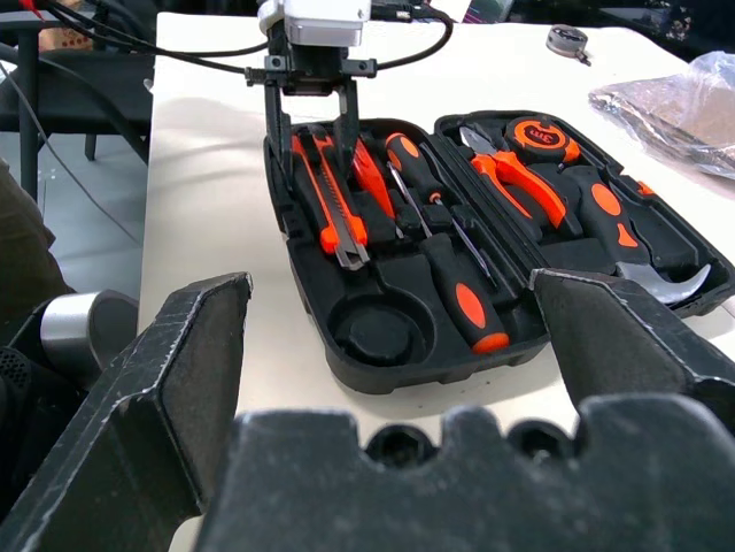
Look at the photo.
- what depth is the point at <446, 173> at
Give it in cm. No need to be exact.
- 35 cm
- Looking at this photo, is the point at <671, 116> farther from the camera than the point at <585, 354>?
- yes
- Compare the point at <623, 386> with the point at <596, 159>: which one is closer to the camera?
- the point at <623, 386>
